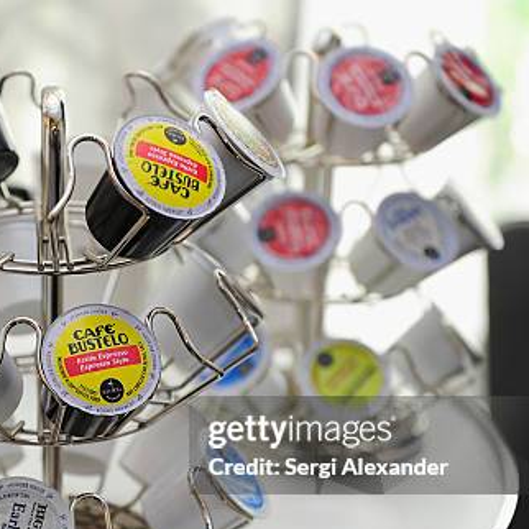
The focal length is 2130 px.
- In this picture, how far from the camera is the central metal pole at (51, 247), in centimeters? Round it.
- 94 centimeters
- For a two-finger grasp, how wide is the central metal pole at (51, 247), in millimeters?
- 10 millimeters
